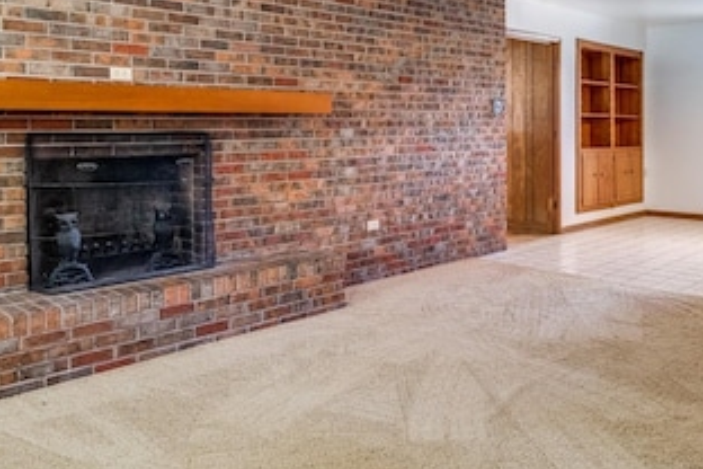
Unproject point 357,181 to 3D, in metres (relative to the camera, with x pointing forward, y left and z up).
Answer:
(5.19, -0.05, 0.39)

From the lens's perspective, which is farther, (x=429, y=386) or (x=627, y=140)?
(x=627, y=140)

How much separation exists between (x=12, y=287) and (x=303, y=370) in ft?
4.76

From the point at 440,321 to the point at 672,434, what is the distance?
5.68 feet

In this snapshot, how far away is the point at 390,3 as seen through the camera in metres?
5.28

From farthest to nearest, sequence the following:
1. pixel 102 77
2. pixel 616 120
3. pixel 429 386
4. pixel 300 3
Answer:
pixel 616 120 → pixel 300 3 → pixel 102 77 → pixel 429 386

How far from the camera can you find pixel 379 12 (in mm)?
5210

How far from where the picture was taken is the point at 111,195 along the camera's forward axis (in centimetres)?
404

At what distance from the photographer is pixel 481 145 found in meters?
6.12

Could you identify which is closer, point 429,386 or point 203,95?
point 429,386

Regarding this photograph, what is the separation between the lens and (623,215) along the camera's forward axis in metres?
8.44

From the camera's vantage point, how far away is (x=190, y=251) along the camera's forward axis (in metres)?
4.39

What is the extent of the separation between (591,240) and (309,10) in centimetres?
387

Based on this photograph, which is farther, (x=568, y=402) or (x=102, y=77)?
(x=102, y=77)

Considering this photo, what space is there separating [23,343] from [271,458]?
136cm

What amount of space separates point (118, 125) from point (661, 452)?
302cm

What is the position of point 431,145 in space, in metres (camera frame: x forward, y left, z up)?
(5.69, -0.64, 0.71)

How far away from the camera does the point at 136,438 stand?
284cm

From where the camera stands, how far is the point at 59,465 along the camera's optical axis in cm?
264

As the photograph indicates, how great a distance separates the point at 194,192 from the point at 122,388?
1.36 m

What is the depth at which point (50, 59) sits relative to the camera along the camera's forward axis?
3.69 m

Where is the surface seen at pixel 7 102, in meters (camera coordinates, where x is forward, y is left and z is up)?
(3.32, 1.49, 0.59)

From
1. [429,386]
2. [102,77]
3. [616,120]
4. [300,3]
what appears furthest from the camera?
[616,120]
